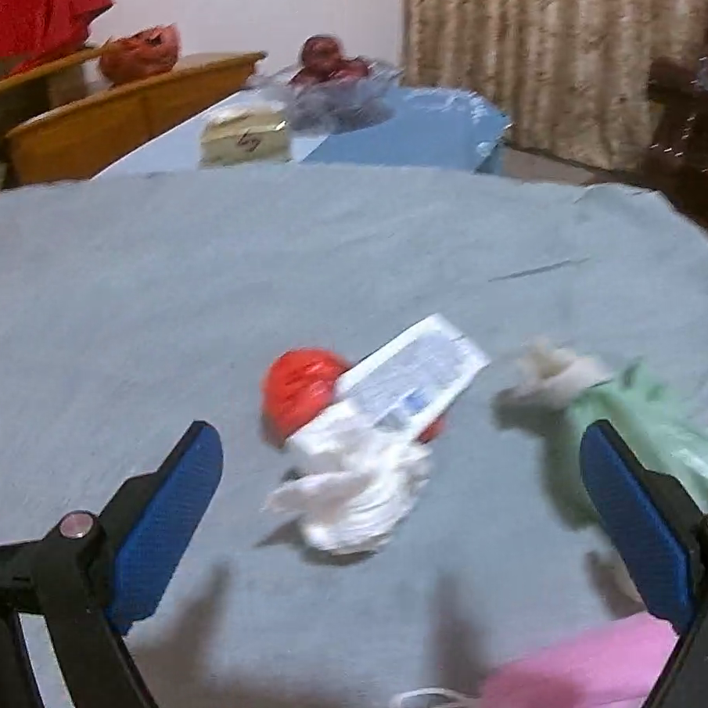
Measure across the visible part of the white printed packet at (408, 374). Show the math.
True size ≈ 4.8 cm
Endpoints: (379, 348), (446, 410)
Apparent size = √((446 - 379)² + (410 - 348)²) = 91 px
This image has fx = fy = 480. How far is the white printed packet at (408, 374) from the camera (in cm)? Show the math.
Distance = focal length × true size / apparent size = 480 × 4.8 / 91 = 25.3 cm
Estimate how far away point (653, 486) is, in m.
0.078
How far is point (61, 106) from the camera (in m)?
0.954
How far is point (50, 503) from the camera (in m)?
0.193
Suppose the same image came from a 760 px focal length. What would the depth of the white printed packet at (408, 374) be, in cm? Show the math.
Distance = focal length × true size / apparent size = 760 × 4.8 / 91 = 40.1 cm
